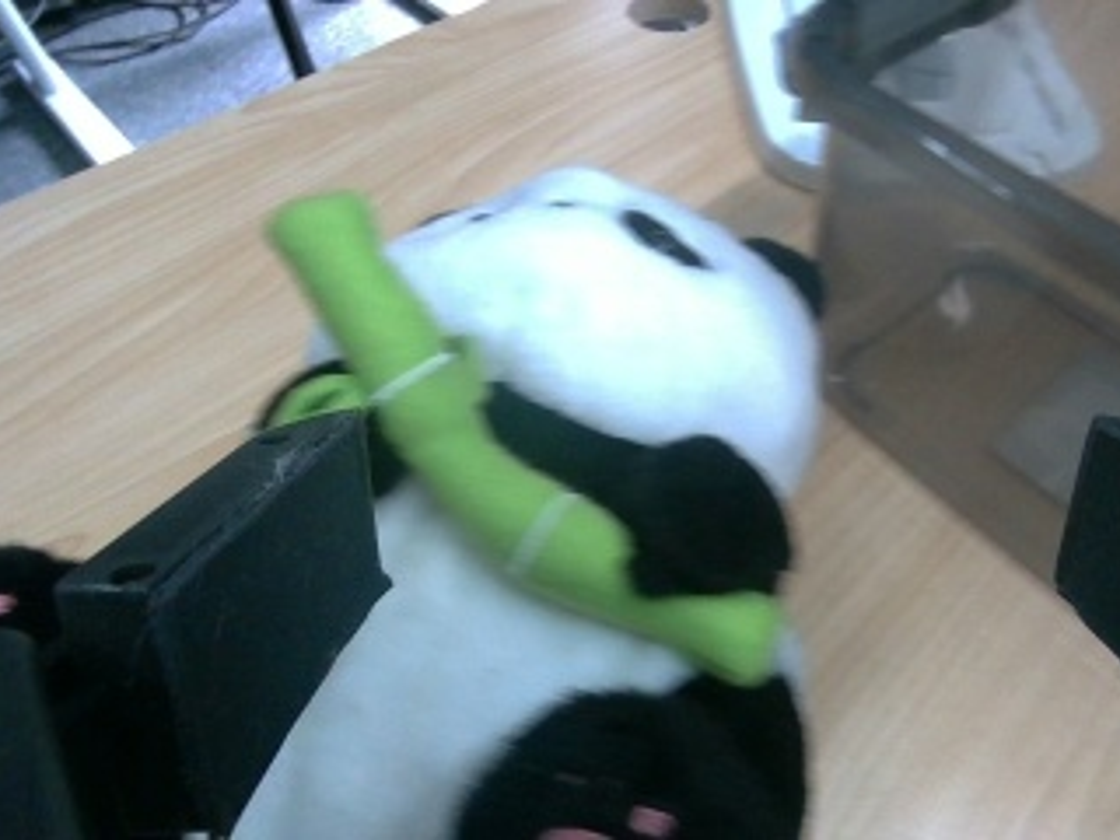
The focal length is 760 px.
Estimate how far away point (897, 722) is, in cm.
22.0
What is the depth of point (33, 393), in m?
0.29
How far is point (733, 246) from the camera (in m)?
0.22
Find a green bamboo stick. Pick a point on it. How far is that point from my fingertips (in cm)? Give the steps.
Where the fingertips would meet: at (712, 471), depth ~ 11.4 cm
Green bamboo stick: at (484, 460), depth ~ 14.1 cm
Ahead = object depth - fingertip depth = 14.1 - 11.4 = 2.7 cm
Right of the fingertips ~ -4.0 cm
Down from the fingertips ~ 0.0 cm
Distance = sqrt(ahead**2 + right**2 + down**2) = sqrt(2.7**2 + (-4.0)**2 + 0.0**2) = 4.8 cm
